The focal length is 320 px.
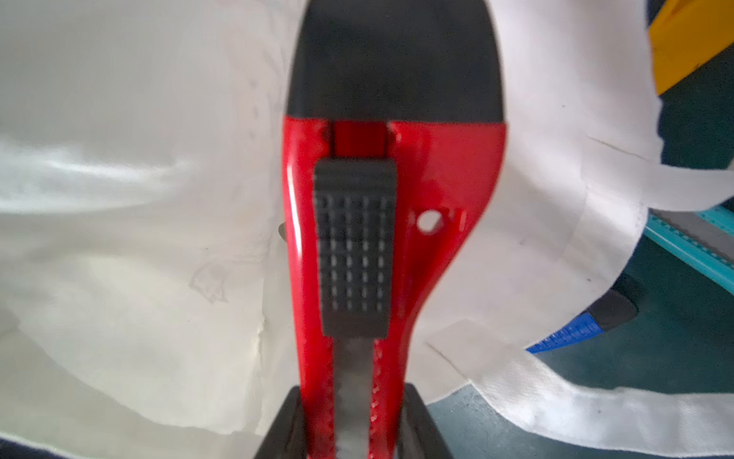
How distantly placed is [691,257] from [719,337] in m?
0.043

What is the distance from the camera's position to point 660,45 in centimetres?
16.6

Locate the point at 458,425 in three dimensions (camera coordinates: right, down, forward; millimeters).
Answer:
(69, 140, 258)

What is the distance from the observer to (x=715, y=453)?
0.625 feet

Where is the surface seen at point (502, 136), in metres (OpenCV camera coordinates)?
(0.027, -0.017, 0.067)

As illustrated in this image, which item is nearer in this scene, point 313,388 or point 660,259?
point 313,388

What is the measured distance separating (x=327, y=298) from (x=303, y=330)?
0.011m

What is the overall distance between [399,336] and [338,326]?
1.6 centimetres

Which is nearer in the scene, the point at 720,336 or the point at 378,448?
the point at 378,448

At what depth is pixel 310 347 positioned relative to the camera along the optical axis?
0.253 ft

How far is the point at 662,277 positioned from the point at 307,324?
0.697 ft

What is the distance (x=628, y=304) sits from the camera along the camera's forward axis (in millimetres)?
199

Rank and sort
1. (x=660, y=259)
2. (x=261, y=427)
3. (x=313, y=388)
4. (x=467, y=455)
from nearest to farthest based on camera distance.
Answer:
(x=313, y=388) < (x=261, y=427) < (x=660, y=259) < (x=467, y=455)

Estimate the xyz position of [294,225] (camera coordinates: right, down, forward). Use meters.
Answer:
(-0.016, -0.001, 0.068)

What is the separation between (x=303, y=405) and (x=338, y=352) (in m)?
0.019

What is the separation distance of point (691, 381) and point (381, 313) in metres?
0.220

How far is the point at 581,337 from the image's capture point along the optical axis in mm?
210

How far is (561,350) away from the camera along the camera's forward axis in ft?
0.722

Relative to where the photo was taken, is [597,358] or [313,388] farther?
[597,358]

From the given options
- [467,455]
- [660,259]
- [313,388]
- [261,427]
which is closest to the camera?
[313,388]

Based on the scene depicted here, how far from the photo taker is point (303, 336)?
0.253 ft

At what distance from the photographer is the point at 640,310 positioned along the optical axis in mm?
200

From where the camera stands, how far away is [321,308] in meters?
0.072
